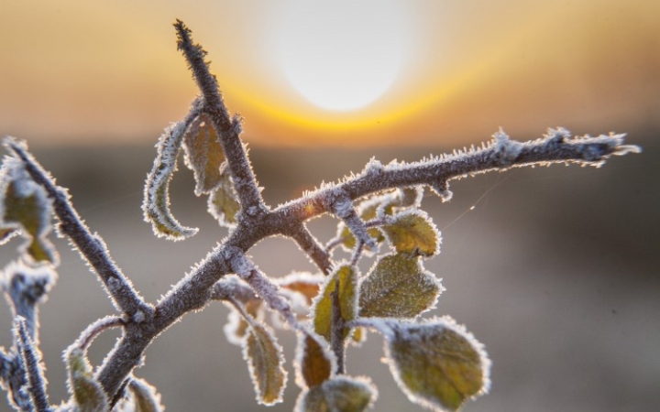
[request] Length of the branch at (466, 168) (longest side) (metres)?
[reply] 0.067
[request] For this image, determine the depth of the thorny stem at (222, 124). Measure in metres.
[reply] 0.168
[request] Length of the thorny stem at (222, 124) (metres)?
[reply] 0.040
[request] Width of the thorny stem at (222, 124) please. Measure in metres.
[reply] 0.005
